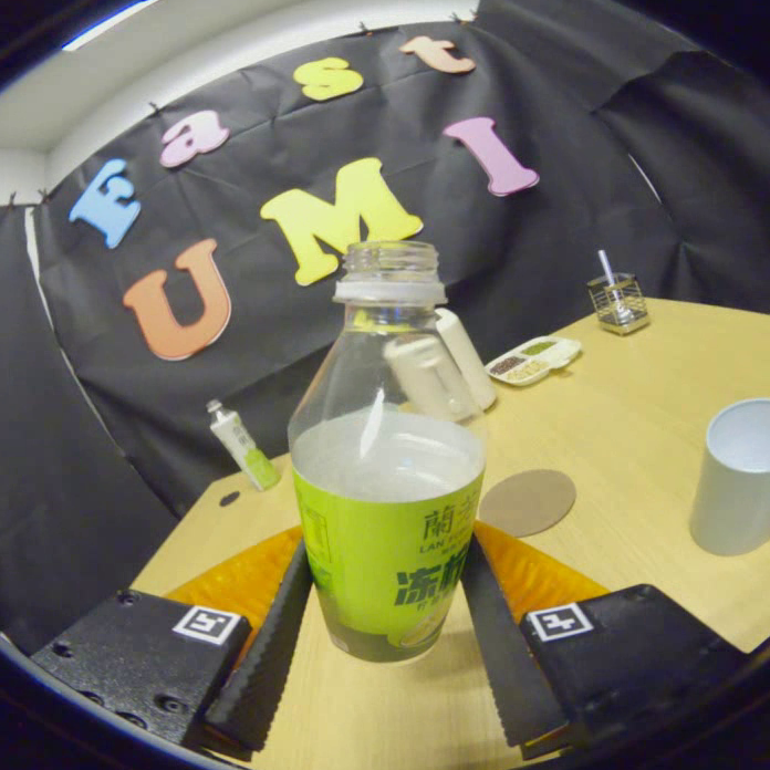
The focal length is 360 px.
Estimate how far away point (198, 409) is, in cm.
79.3
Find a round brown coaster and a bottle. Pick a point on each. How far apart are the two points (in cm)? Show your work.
Round brown coaster: at (526, 506), depth ≈ 29.3 cm
Bottle: at (387, 419), depth ≈ 9.4 cm
Offset across the image ≈ 17.1 cm
Depth offset = 29.3 − 9.4 = 19.9 cm
Total distance = √(offset across the image² + depth offset²) = √(17.1² + 19.9²) = 26.2 cm
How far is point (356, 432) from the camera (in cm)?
9.3
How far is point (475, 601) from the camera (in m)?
0.097
